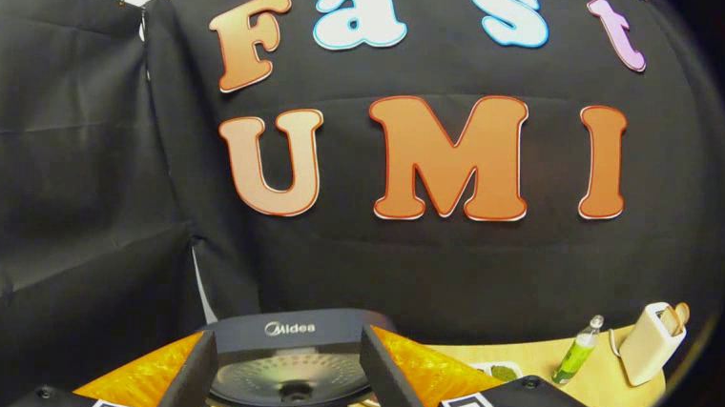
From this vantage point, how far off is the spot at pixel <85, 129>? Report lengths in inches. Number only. 21.5
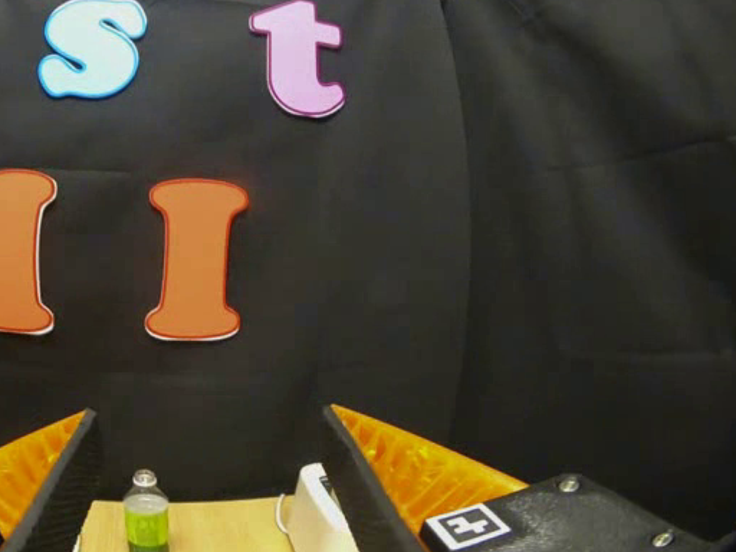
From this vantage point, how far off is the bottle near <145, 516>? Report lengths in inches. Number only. 19.5
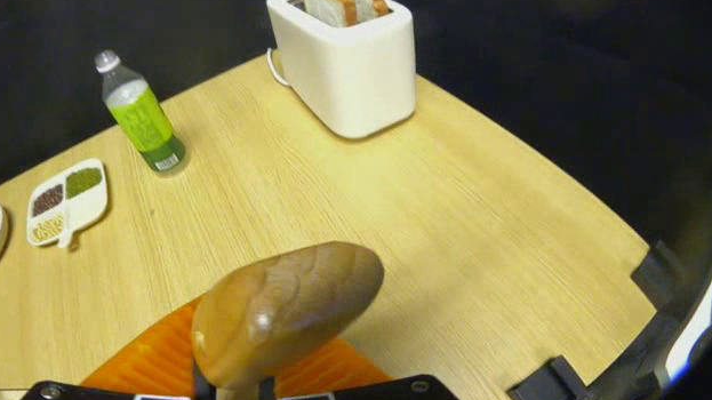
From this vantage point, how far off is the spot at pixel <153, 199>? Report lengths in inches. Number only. 17.7
